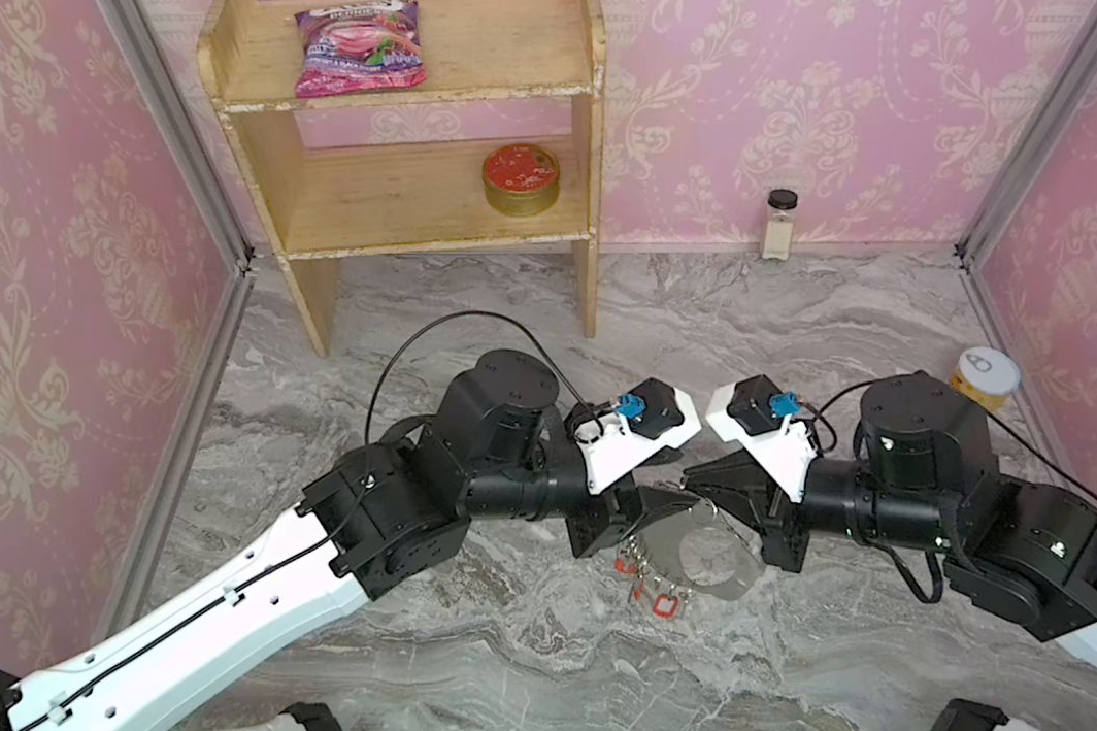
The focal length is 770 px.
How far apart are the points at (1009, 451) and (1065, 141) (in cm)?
43.9
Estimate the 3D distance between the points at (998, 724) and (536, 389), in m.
0.511
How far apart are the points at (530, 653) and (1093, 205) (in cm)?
90.7
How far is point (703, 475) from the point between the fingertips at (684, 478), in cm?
2.2
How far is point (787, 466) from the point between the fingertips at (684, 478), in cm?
9.3
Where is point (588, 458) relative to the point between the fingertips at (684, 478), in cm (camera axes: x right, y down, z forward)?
-8.0, -2.8, -6.6
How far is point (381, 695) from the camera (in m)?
0.810
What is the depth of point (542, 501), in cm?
53.9
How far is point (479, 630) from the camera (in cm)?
85.5
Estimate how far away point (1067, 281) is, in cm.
105.5
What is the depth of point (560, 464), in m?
0.547
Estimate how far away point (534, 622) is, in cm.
85.9
